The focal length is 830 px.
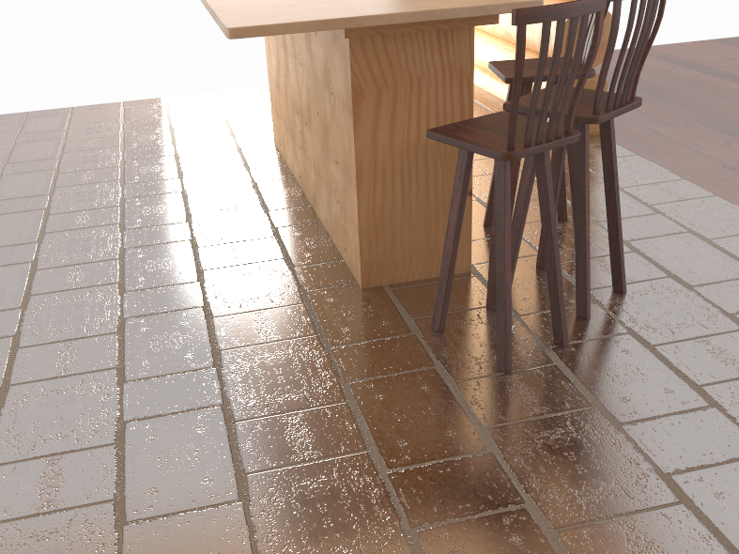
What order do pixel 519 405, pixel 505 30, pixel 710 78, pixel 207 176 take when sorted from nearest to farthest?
pixel 519 405 < pixel 207 176 < pixel 505 30 < pixel 710 78

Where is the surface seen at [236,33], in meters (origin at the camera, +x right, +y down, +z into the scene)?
(-0.46, -0.85, 2.90)

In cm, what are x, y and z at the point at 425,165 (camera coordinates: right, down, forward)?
(25, -49, 367)

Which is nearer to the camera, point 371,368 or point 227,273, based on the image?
point 371,368

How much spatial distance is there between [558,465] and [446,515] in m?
0.43

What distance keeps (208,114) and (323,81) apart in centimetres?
316

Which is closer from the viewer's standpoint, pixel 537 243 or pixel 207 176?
pixel 537 243

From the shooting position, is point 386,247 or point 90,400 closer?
point 90,400

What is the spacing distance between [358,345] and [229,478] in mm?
910

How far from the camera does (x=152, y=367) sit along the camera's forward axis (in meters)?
3.28

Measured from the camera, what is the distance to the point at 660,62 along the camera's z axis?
25.8 feet

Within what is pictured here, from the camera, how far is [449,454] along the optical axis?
271cm

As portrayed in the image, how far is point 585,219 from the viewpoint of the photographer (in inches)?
132

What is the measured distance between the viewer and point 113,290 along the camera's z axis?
12.9 feet

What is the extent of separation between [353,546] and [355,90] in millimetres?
1884

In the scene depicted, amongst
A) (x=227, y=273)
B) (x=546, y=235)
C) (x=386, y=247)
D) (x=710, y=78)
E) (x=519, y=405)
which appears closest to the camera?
(x=519, y=405)

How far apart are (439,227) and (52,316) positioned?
1.80 m

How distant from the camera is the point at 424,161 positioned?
366cm

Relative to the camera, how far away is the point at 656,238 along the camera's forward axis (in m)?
4.22

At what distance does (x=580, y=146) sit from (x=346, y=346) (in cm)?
122

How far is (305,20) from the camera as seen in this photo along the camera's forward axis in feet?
9.71

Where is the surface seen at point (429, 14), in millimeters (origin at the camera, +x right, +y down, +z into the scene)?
(218, -954, 3045)

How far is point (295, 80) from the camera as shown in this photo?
15.6 ft
